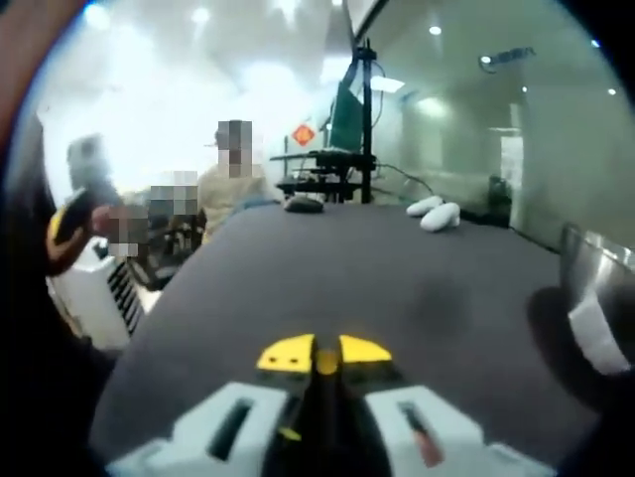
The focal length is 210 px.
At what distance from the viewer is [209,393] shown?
7.9cm

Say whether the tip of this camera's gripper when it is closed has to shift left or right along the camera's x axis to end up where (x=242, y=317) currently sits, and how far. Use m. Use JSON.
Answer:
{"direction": "left", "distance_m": 0.077}

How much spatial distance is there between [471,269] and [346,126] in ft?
2.24

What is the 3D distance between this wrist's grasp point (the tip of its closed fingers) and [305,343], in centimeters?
3.8

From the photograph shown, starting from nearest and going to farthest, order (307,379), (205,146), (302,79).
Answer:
(307,379), (302,79), (205,146)

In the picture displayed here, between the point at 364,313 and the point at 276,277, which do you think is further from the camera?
the point at 276,277

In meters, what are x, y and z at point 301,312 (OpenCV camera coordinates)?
(-0.020, 0.057, 0.157)

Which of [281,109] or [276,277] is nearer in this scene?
[276,277]

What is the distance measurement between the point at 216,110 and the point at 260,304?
4229mm

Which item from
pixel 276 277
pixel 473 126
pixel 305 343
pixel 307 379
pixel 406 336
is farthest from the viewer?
pixel 473 126

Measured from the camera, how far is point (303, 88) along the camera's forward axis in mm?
2695

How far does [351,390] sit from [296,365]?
2.6 cm

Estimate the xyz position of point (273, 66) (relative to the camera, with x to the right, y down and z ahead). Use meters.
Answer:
(-0.902, -2.993, 2.556)

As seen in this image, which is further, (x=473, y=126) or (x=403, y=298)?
(x=473, y=126)

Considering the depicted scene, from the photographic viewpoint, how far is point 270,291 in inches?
7.26

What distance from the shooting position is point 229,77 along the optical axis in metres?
2.81

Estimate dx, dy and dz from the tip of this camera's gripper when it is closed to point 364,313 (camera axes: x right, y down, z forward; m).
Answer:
(0.019, 0.002, 0.028)

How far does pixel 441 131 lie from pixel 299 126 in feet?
9.35

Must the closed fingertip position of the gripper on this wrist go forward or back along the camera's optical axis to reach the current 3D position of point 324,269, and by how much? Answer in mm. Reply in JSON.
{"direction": "forward", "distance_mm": 101}

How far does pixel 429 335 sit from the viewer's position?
4.99 inches

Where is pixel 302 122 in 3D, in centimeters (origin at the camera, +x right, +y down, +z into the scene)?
(-38.4, -189.9, 296.2)

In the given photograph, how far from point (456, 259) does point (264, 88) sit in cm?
384.7

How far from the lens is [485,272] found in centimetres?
20.7

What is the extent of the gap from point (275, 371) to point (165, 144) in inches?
152.29

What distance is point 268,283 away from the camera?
0.645 feet

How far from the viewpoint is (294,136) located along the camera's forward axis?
10.090 feet

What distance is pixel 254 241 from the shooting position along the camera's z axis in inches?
12.18
